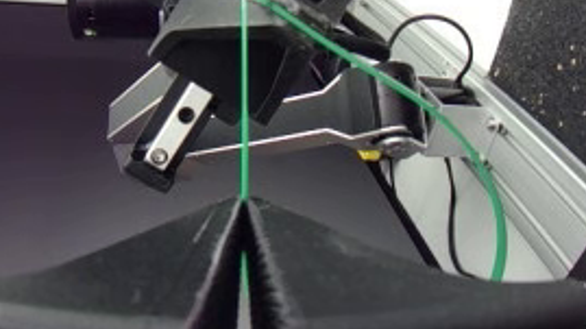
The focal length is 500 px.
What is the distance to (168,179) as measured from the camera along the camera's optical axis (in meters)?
0.191

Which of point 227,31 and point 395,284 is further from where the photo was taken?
point 227,31

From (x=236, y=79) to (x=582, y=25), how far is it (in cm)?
33.7

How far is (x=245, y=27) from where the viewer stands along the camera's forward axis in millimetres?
108

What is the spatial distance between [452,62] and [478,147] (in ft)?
0.362

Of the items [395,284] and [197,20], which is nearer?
[395,284]

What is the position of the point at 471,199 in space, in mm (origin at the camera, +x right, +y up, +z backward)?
(201, -44, -534)

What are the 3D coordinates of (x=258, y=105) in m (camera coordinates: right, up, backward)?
(-0.012, 0.020, -0.168)

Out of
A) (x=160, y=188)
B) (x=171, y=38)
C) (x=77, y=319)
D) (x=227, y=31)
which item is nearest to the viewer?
(x=77, y=319)

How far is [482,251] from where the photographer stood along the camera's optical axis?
1.683 ft

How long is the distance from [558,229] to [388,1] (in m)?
0.450

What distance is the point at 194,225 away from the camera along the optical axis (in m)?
0.087

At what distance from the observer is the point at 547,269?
378 millimetres

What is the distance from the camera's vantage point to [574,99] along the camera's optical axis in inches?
14.70

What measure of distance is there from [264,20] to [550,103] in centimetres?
38.4

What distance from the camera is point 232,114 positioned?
188 mm

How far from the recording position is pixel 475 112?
1.476ft

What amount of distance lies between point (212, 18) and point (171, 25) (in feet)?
0.100

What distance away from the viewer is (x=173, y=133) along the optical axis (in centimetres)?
18.4

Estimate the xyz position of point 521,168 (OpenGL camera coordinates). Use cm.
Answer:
(20.4, -1.0, -41.2)

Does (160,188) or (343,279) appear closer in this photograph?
(343,279)

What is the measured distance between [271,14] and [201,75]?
0.068m

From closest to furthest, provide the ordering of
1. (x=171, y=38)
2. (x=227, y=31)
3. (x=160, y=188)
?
(x=227, y=31) → (x=171, y=38) → (x=160, y=188)
